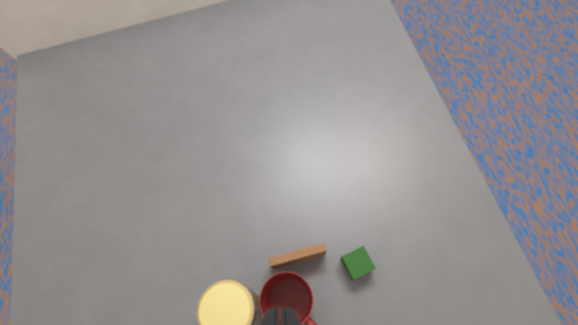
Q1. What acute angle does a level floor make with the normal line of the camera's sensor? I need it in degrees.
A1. 68

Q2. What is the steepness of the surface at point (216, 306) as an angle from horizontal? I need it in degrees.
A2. 0

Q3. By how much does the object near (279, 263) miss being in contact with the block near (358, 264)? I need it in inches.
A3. 1.0

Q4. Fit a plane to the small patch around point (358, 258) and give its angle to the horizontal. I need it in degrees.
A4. 0

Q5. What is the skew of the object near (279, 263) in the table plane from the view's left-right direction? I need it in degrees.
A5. 15

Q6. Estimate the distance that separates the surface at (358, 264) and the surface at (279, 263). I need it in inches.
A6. 4.6

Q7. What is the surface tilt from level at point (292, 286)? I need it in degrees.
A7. 0

